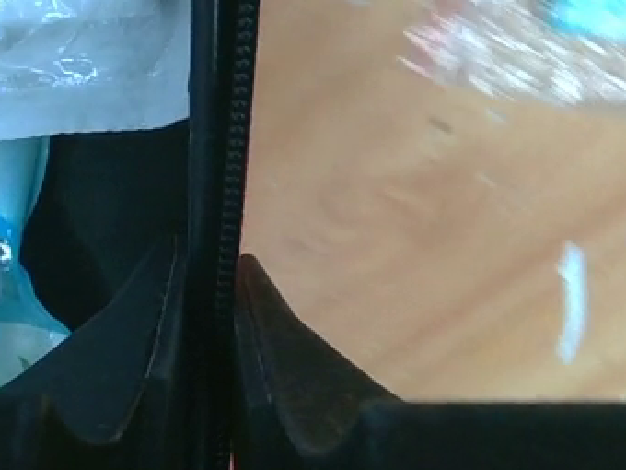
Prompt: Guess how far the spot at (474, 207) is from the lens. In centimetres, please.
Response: 20.5 cm

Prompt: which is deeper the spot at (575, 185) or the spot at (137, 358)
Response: The spot at (575, 185)

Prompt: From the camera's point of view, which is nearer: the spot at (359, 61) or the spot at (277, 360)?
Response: The spot at (277, 360)

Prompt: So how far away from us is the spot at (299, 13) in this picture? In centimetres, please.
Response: 18.0 cm

